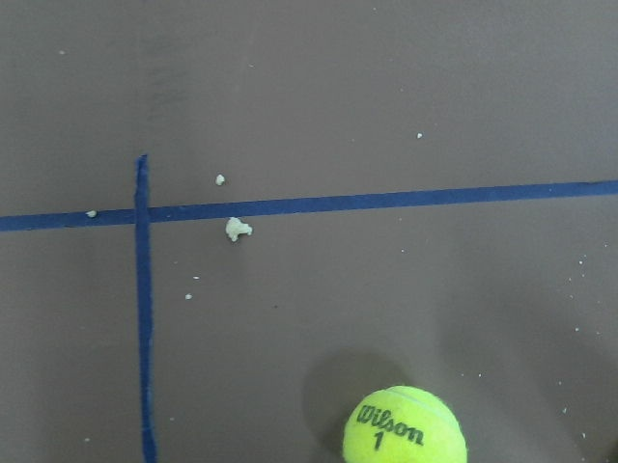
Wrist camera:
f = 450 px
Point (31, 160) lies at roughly 29.0 cm from the camera.
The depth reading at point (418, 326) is 29.6 cm.
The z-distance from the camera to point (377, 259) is 29.7 cm.
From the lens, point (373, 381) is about 29.3 cm away.
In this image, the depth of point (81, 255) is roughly 28.9 cm.
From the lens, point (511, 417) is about 29.5 cm away.
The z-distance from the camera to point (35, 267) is 28.7 cm.
